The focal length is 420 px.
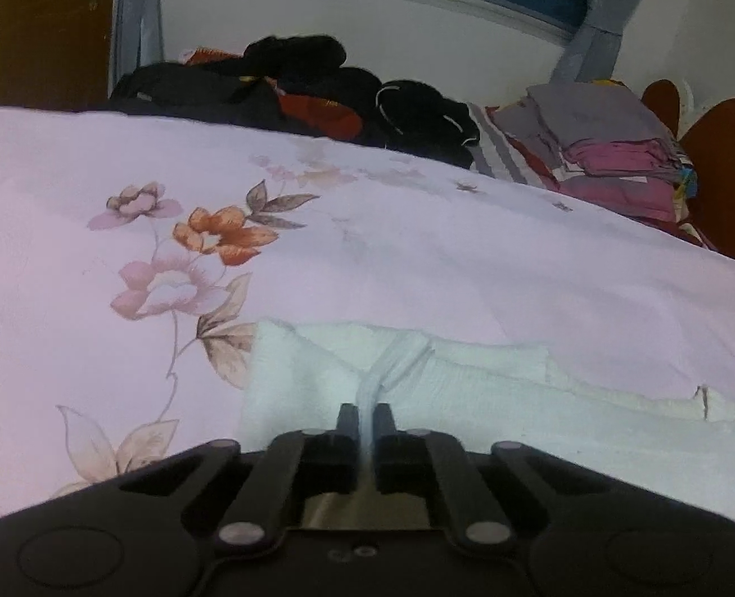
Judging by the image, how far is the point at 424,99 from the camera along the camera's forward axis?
3.273 ft

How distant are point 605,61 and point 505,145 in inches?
31.30

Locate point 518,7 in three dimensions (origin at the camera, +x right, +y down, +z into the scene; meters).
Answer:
(0.630, -1.233, 1.367)

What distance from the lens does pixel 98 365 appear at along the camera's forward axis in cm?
15.6

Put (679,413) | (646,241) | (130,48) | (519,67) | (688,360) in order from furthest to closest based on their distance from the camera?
(519,67) → (130,48) → (646,241) → (688,360) → (679,413)

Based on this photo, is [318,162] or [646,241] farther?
[646,241]

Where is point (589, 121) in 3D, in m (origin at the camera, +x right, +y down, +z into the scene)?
(0.742, -0.602, 1.178)

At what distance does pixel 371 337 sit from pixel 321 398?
0.135 ft

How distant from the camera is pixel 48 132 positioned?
11.30 inches

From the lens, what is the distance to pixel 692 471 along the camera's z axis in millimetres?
154

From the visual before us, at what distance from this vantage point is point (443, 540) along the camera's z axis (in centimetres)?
5.8

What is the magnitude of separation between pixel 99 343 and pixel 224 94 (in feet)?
2.847

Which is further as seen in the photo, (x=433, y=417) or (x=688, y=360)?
(x=688, y=360)

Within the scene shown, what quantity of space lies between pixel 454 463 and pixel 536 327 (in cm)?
16.2

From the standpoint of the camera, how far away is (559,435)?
0.531 ft

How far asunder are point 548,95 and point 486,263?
1454 millimetres

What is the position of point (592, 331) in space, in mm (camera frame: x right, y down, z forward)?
(143, 20, 239)

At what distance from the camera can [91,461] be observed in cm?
12.7

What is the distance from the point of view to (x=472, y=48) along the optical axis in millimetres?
1478

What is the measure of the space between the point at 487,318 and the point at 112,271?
0.203m

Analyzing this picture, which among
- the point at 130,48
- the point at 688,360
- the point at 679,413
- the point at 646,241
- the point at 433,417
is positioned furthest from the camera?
the point at 130,48

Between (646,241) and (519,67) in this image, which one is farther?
(519,67)

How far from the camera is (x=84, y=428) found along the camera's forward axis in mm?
135
